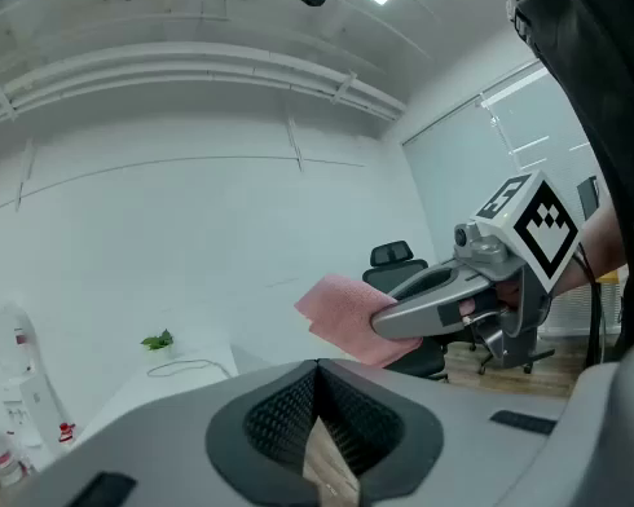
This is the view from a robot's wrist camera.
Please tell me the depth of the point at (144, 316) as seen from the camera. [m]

0.98

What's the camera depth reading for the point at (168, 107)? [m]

1.29

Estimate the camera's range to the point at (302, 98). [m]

2.05

